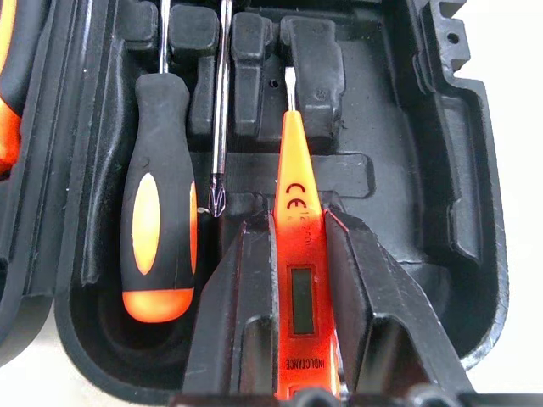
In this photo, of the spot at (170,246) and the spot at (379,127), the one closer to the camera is the spot at (170,246).
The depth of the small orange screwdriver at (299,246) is 9 cm.
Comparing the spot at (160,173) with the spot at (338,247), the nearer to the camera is the spot at (338,247).
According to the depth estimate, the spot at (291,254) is 9 cm from the camera.
